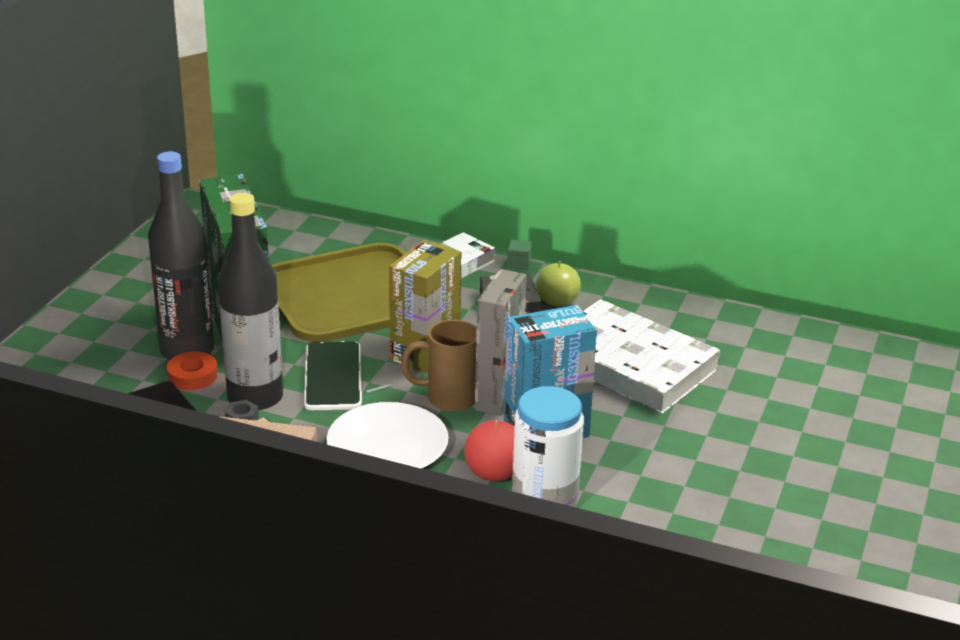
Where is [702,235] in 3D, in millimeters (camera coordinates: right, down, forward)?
(354, -134, 2471)

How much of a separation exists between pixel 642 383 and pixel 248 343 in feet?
1.738

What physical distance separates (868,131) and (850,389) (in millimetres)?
399

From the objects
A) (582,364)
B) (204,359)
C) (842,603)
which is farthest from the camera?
(204,359)

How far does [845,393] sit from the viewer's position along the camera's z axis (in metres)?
2.149

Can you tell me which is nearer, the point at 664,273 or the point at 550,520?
the point at 550,520

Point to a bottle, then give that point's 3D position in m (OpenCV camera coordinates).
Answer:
(179, 268), at (-0.406, -0.070, 2.099)

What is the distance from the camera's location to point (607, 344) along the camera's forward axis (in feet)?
7.147

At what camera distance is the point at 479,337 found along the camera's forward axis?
2.032 m

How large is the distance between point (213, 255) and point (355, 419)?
328 mm

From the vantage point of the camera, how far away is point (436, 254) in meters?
2.140

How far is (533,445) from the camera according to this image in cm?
184.4

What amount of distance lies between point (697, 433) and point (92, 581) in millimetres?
936

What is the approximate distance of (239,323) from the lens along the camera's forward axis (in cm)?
201.2

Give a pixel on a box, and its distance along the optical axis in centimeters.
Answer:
[422,297], 210.5 centimeters

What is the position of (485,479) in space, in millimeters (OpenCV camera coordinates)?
(7, 200, 1950)

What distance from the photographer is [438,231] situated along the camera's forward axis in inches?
104.38

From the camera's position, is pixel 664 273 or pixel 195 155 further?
pixel 195 155

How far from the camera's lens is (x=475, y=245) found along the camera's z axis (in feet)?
7.959
